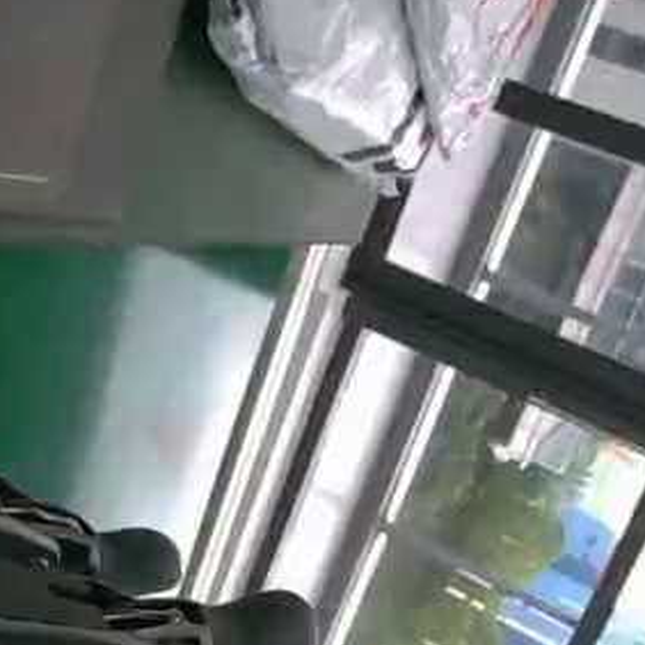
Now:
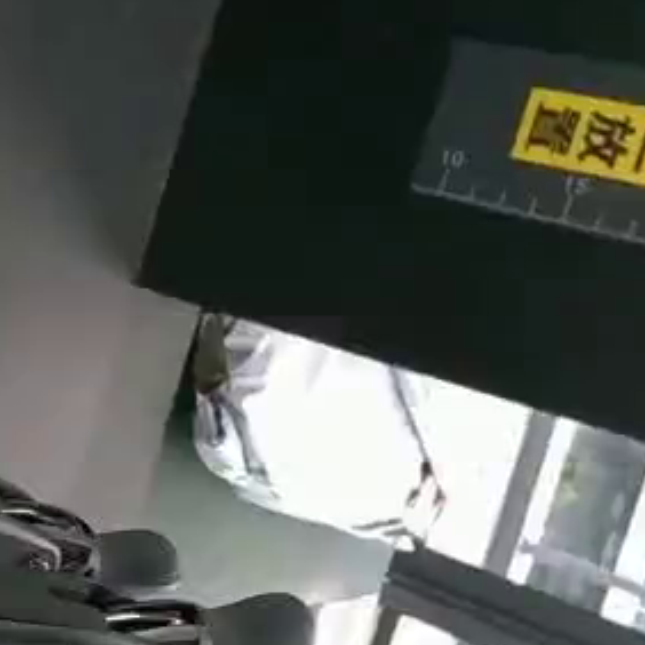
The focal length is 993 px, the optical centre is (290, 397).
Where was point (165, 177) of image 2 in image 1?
out of view
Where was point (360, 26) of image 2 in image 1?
out of view
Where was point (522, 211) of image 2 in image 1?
out of view
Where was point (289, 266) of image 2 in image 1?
out of view
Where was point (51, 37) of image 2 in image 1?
out of view
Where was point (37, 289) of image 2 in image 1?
out of view
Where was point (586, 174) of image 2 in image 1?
out of view
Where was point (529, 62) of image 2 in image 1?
out of view
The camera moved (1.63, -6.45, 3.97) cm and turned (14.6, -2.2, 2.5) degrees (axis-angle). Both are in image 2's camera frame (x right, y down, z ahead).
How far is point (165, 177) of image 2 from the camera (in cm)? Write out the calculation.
In image 1: out of view, so can't triangulate
Depth by eye ≈ 34.2 cm
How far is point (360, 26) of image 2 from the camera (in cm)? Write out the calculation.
In image 1: out of view, so can't triangulate
Depth by eye ≈ 31.1 cm
